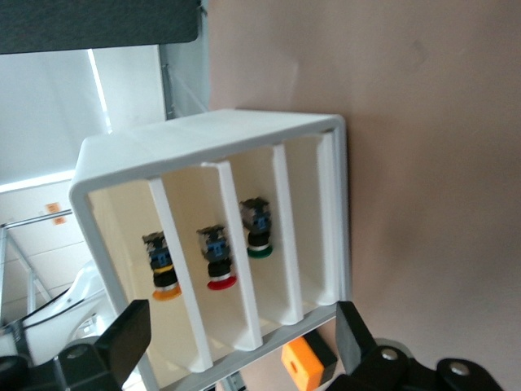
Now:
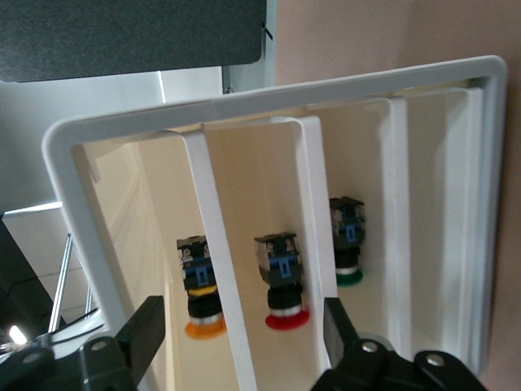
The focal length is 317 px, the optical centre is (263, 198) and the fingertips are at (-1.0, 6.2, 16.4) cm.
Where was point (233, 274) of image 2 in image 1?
[184, 258]
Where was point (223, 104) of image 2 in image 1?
[171, 161]
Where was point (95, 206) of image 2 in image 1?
[99, 229]
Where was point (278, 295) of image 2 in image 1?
[214, 267]
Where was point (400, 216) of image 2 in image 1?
[287, 213]
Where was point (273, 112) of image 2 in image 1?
[202, 161]
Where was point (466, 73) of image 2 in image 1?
[319, 127]
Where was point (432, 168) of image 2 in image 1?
[312, 178]
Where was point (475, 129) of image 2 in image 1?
[330, 158]
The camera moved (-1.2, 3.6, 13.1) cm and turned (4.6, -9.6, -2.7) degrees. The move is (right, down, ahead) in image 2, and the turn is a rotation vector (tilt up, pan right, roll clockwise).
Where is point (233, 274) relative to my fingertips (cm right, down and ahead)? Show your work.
In image 1: (184, 258)
Lens distortion: small
With the camera's turn undone = (184, 258) rotated by (-4.6, 9.6, 2.7) degrees = (234, 280)
Disparity in y = 280 - 274 = 6 px, too small to triangulate
Estimated depth ~ 18.9 cm
Right of the camera = (x - centre x) * depth / focal length = (233 - 263) * 18.9 / 317 = -1.8 cm
Down from the camera = (y - centre y) * depth / focal length = (274 - 198) * 18.9 / 317 = 4.5 cm
Offset = (right, down, depth) - fingertips = (-1.8, 4.5, 18.9) - (-1.0, 6.2, 16.4) = (-0.8, -1.7, 2.5) cm
Between the fingers? no
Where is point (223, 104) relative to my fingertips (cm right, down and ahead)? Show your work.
In image 1: (171, 161)
Lens distortion: small
With the camera's turn undone = (171, 161) rotated by (-4.6, 9.6, 2.7) degrees = (228, 185)
Disparity in y = 185 - 104 = 81 px
Pixels from centre = 185 - 198 = -13 px
Depth = (focal length * move down - pixels from centre * move ahead) / disparity = (317 * 3.6 - (-13) * 13.1) / 81 = (1141.2 - (-170.3)) / 81 = 1311.5 / 81 = 16.2 cm
Right of the camera = (x - centre x) * depth / focal length = (223 - 263) * 16.2 / 317 = -2.0 cm
Down from the camera = (y - centre y) * depth / focal length = (104 - 198) * 16.2 / 317 = -4.8 cm
Offset = (right, down, depth) - fingertips = (-2.0, -4.8, 16.2) - (-1.0, 6.2, 16.4) = (-1.0, -11.0, -0.2) cm
Between the fingers? no
